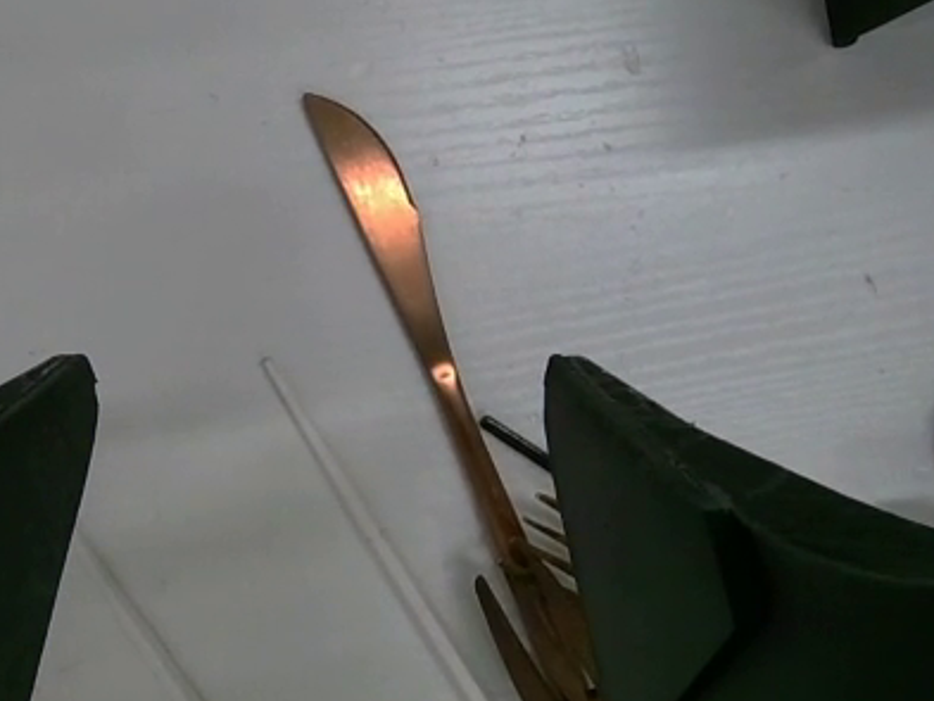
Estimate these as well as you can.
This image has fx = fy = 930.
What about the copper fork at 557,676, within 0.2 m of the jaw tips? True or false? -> true
